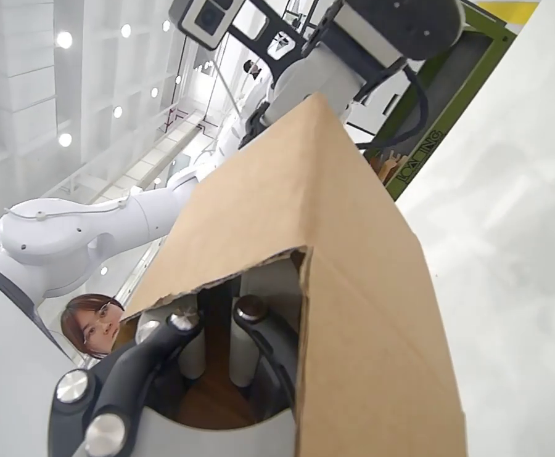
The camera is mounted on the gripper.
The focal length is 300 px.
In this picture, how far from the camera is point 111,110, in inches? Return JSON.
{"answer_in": 173.2}
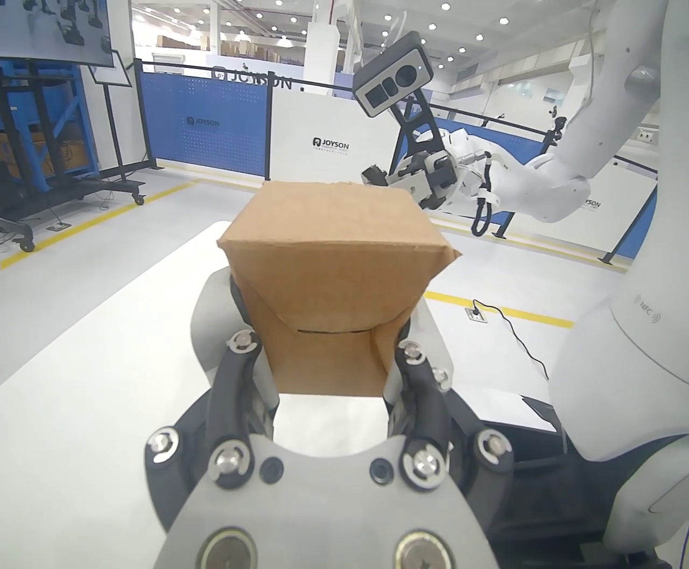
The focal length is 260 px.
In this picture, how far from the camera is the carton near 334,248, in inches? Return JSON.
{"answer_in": 3.1}
